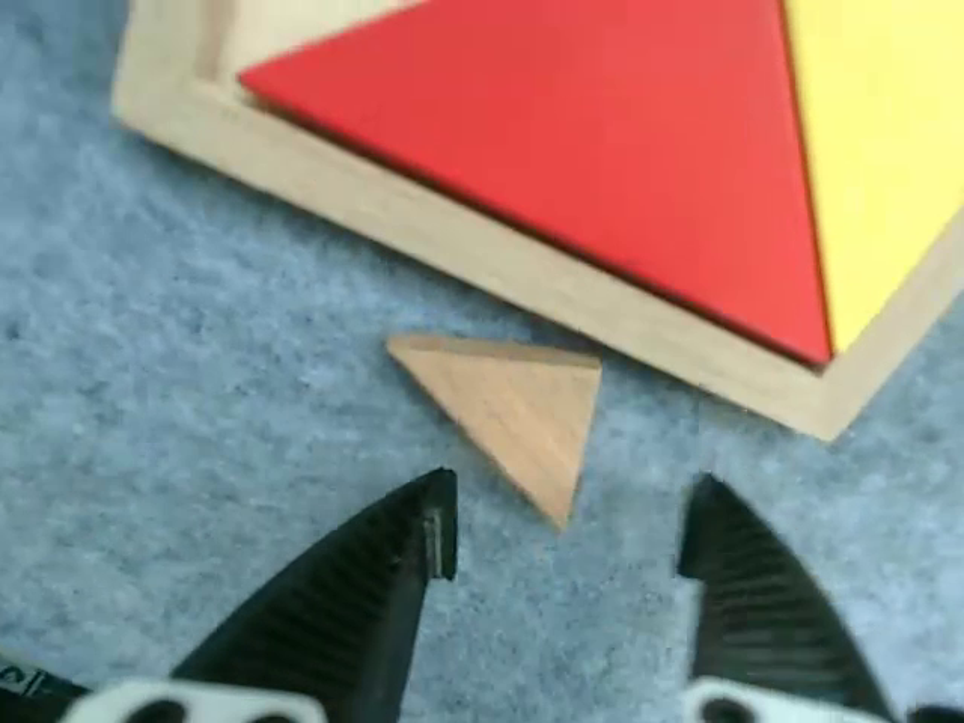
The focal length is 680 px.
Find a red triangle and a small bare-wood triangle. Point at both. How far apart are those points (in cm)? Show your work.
Red triangle: pixel (573, 136), depth ≈ 9.1 cm
Small bare-wood triangle: pixel (512, 398), depth ≈ 10.9 cm
Gap in the image plane ≈ 3.7 cm
Depth gap = 10.9 - 9.1 = 1.8 cm
Total distance = sqrt(gap in the image plane^2 + depth gap^2) = sqrt(3.7^2 + 1.8^2) = 4.1 cm
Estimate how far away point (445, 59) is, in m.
0.087
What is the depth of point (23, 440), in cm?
12.4
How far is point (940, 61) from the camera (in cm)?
8.6
